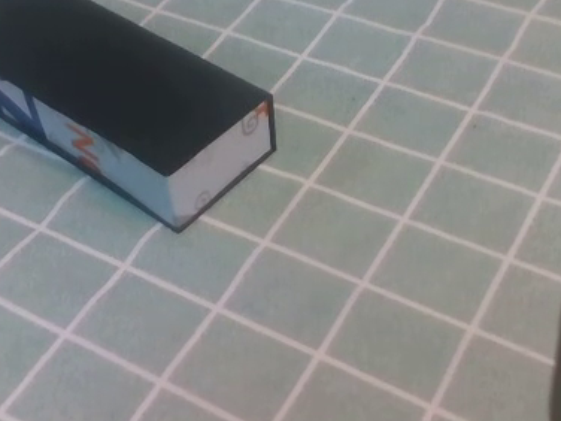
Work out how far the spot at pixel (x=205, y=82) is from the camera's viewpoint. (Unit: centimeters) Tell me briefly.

Approximately 42.1 cm.

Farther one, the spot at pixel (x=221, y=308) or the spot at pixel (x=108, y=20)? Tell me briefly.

The spot at pixel (x=108, y=20) sits farther back.

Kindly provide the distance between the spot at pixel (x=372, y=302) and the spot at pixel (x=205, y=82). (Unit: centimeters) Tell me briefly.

Roughly 12.8 cm in a straight line.

